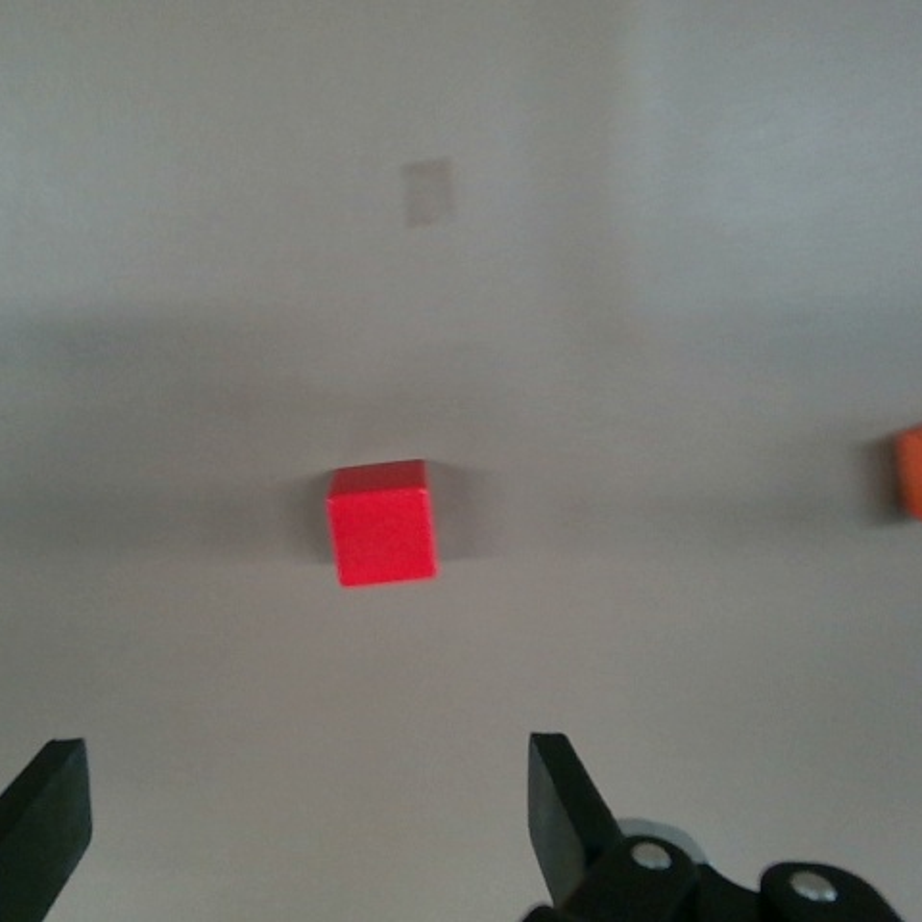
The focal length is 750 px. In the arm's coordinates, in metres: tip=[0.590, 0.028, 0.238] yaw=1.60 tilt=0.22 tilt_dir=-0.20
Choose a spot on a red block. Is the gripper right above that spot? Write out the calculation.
Red block: pixel (381, 523)
Where the gripper would land: (362, 450)
Error right in the picture: about 0.011 m
Error up in the picture: about -0.023 m
Picture right, in the arm's axes = (cos(yaw), sin(yaw)) = (cos(1.60), sin(1.60)) = (-0.029, 1.000)
Picture up, in the arm's axes = (-sin(yaw), cos(yaw)) = (-1.000, -0.029)
Move = error right * picture right + error up * picture up = 0.011 * (-0.029, 1.000) + (-0.023) * (-1.000, -0.029) = (0.023, 0.012) m
Goal = tip + move = (0.590, 0.028) + (0.023, 0.012) = (0.613, 0.040) m
Distance to move = sqrt(0.023^2 + 0.012^2) = 0.026 m
Lined up (within 0.02 m)? 0.026 >= 0.02, so no
